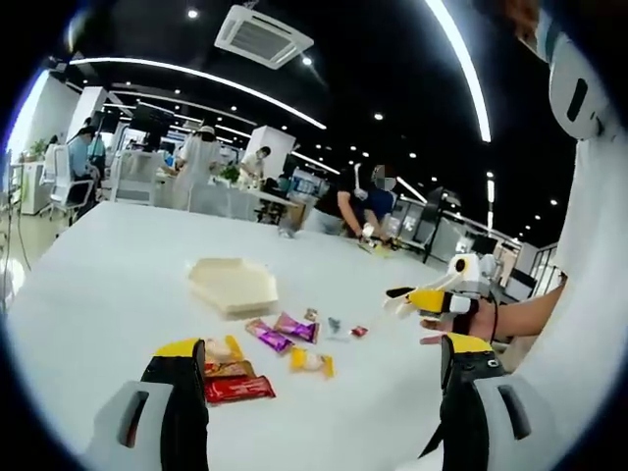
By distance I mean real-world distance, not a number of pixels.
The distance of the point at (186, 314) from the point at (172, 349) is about 28.3 cm.
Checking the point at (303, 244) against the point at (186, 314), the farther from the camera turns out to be the point at (303, 244).
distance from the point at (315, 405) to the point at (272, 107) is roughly 560.6 cm
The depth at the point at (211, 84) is 322.3 cm.
